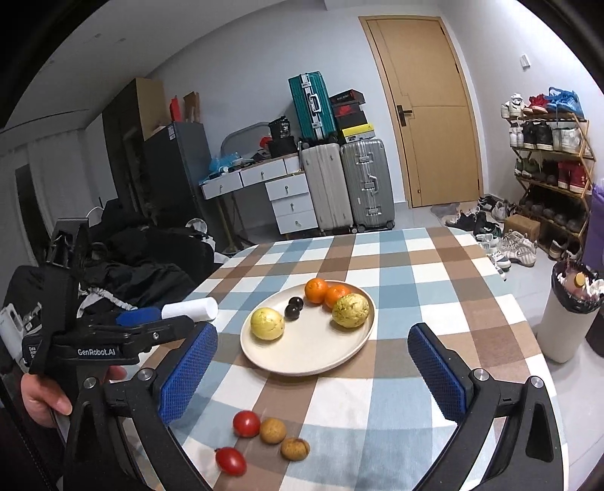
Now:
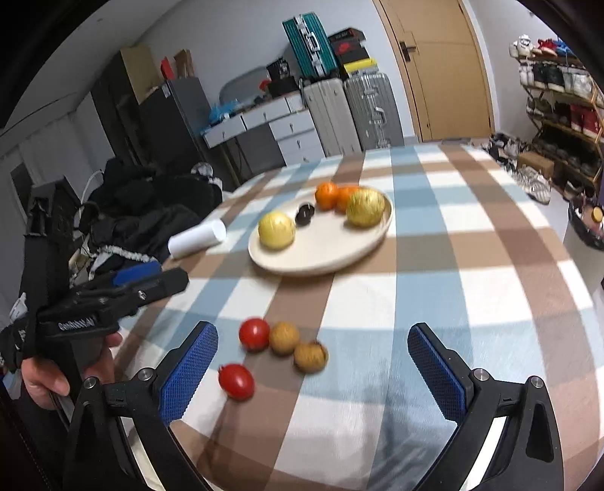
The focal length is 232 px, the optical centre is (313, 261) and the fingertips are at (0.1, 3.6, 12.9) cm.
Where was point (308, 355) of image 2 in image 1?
[293, 449]
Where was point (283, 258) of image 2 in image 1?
[272, 353]
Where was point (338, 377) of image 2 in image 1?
[318, 465]
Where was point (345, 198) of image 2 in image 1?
[332, 297]
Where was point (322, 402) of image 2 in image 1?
[304, 482]
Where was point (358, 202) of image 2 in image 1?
[344, 308]
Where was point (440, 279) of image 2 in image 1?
[412, 384]
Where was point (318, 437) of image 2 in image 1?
out of view
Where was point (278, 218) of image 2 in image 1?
[269, 314]
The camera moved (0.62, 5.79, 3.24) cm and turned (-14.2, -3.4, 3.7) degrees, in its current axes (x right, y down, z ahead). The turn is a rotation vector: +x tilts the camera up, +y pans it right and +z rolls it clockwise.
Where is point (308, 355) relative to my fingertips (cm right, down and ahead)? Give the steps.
In image 1: (293, 449)
Lens distortion: too large to triangulate
Depth by eye ~ 16.9 cm
Right of the camera ~ -0.3 cm
Down from the camera ~ 7.3 cm
Offset = (right, down, depth) - fingertips = (-0.3, 7.3, 16.9) - (0.1, 3.6, 12.9) = (-0.4, 3.7, 4.0) cm
Would closing now pinch that exact spot? no
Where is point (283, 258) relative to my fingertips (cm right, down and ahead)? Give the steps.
In image 1: (272, 353)
Lens distortion: too large to triangulate
Depth by eye ~ 31.1 cm
Right of the camera = (x - centre x) * depth / focal length = (283 - 313) * 31.1 / 232 = -4.0 cm
Down from the camera = (y - centre y) * depth / focal length = (258 - 261) * 31.1 / 232 = -0.4 cm
Offset = (right, down, depth) - fingertips = (-4.0, -0.4, 31.1) - (0.1, 3.6, 12.9) = (-4.1, -4.0, 18.2) cm
Would closing now pinch that exact spot? no
